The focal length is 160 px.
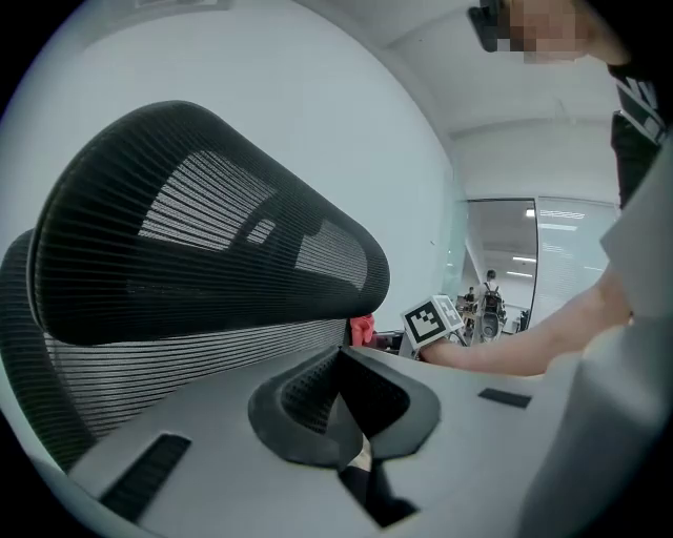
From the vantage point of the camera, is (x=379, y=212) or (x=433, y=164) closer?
(x=379, y=212)

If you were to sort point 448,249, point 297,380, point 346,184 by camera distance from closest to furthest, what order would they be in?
point 297,380, point 346,184, point 448,249

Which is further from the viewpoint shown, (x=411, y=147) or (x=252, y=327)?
(x=411, y=147)

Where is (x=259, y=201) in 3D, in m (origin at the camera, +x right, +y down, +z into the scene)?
(-0.070, -0.060, 0.126)

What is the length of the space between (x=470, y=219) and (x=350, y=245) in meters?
2.569

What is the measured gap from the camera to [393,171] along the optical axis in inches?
29.89

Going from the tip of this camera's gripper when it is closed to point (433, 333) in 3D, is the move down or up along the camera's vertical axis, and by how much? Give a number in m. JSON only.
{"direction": "down", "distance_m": 0.047}

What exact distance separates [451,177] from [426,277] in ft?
4.136

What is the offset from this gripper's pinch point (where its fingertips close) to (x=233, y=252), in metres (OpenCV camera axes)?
(-0.093, -0.066, 0.005)

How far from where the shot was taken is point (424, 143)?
0.980 m

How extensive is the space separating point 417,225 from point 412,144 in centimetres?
58.1

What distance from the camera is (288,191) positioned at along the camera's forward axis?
154 millimetres

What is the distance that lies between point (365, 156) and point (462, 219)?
1667 millimetres

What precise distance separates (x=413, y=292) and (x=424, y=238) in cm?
39.5

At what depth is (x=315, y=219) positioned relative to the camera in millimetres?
192

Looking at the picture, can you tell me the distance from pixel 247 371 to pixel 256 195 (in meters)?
0.132

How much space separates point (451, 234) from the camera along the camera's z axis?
1401 mm

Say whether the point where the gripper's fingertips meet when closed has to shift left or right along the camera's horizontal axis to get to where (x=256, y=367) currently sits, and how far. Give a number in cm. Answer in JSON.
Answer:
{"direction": "left", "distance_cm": 5.2}

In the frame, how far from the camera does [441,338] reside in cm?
21.2

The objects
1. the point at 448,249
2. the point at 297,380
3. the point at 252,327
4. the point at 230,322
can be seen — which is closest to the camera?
the point at 297,380

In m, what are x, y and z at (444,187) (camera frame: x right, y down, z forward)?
(1.010, -0.774, 1.252)

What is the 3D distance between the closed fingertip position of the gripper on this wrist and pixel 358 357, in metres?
0.024

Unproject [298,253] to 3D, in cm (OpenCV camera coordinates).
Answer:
(-4.5, -1.7, 17.4)

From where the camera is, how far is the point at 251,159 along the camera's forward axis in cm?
11.0

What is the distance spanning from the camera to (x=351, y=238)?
0.239 m

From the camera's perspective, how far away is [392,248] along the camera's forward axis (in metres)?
0.812

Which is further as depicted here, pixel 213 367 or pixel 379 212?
pixel 379 212
